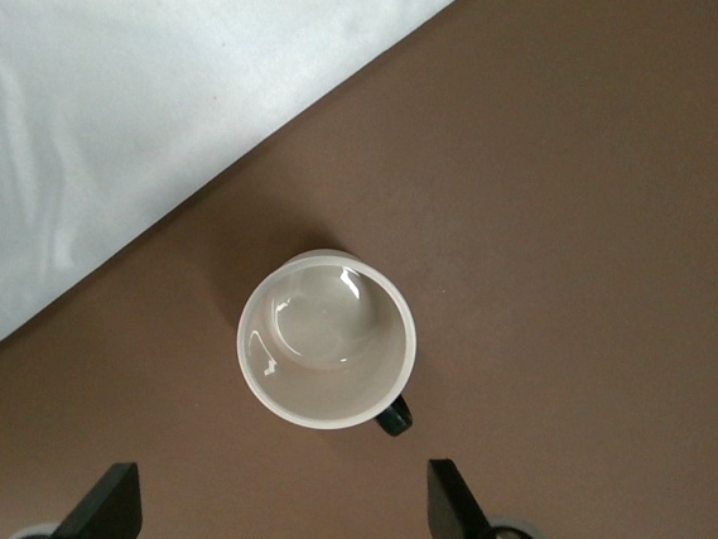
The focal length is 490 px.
Q: Which way should the end effector shift to line up with the mug at pixel (326, 338), left or right?
A: right
Q: How far forward must the end effector still travel before its fingertips draw level with the mug at pixel (326, 338)? Report lengths in cm.
A: 17.7 centimeters
